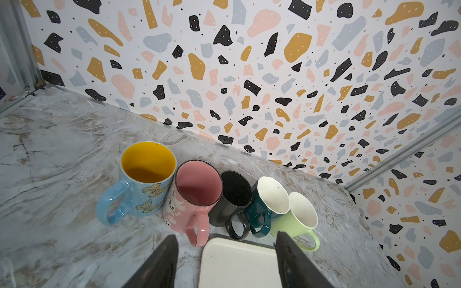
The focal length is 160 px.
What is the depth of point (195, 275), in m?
0.292
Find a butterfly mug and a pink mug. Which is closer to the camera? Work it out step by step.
Butterfly mug: pixel (148, 162), depth ≈ 30.5 cm
Pink mug: pixel (196, 190), depth ≈ 34.9 cm
Depths: 30.5 < 34.9
Closer: butterfly mug
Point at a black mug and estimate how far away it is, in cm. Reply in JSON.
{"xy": [239, 183], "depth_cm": 37.1}
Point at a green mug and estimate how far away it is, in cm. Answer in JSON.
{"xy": [298, 222], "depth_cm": 34.6}
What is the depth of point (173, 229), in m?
0.316
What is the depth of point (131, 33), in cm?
36.4
